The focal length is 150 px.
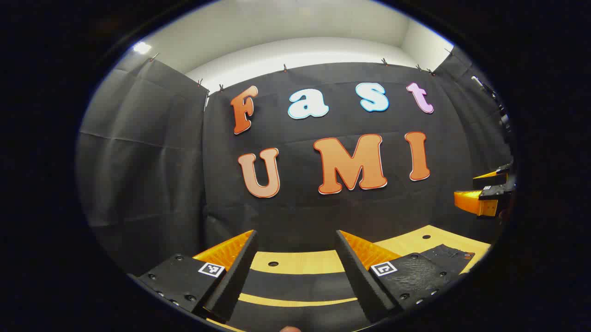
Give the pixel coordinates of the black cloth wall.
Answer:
[161,161]

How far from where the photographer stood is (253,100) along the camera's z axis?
933 mm

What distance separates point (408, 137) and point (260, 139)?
93.5 cm

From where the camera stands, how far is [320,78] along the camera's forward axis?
2.791 ft

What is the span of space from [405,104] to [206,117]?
59.73 inches

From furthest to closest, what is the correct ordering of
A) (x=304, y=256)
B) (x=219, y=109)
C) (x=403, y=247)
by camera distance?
(x=219, y=109) > (x=304, y=256) > (x=403, y=247)

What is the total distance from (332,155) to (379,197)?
385 millimetres

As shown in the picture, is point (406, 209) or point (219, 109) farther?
point (219, 109)

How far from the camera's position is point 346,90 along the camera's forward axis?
81.0 centimetres

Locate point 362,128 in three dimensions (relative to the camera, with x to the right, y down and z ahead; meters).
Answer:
(0.392, -0.270, 0.766)

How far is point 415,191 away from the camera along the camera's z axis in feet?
2.21

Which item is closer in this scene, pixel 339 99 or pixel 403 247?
pixel 403 247

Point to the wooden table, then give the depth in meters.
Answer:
(318, 263), 0.631 meters

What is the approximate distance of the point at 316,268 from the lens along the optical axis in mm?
575

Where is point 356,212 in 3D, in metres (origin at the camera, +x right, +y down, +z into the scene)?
(0.337, 0.267, 0.724)

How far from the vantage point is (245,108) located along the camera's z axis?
37.14 inches

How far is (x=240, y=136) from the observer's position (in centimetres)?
94.0

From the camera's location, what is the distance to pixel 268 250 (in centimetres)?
83.7

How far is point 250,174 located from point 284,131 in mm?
373
